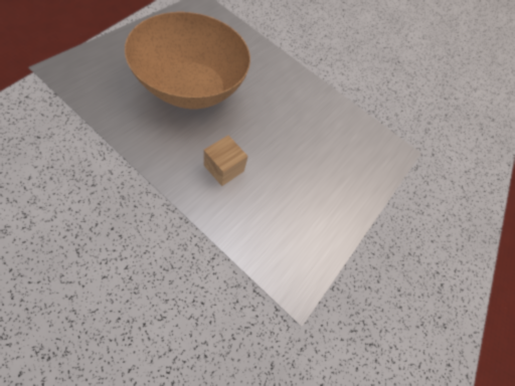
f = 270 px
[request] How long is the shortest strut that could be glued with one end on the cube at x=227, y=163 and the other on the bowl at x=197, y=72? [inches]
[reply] roughly 1.6 inches
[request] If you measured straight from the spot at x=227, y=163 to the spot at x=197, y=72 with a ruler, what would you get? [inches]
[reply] roughly 6.4 inches
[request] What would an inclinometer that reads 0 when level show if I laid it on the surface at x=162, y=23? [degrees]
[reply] roughly 73°
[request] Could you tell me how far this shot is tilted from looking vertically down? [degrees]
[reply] roughly 27°
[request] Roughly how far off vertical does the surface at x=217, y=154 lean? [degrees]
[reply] roughly 89°
